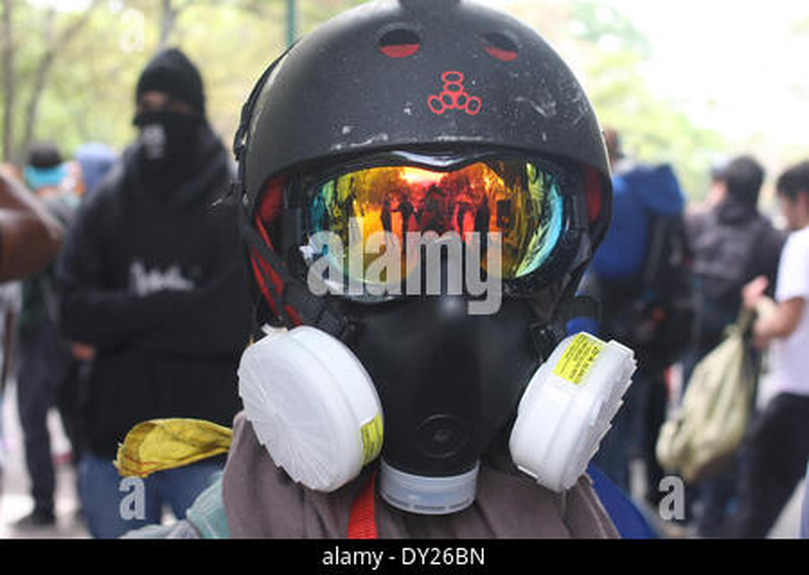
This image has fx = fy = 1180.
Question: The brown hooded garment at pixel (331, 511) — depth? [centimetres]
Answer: The camera is 80.8 centimetres from the brown hooded garment at pixel (331, 511).

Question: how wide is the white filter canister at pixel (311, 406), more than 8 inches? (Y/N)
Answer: N

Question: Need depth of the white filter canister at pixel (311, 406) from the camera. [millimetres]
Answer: Roughly 791 millimetres.

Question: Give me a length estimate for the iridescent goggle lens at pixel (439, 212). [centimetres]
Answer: I'd put the iridescent goggle lens at pixel (439, 212) at 17.9 centimetres.

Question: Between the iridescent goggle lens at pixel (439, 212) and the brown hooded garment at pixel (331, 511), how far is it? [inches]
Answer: Estimated: 8.6 inches.

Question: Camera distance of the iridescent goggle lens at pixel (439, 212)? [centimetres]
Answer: Its depth is about 82.0 centimetres.

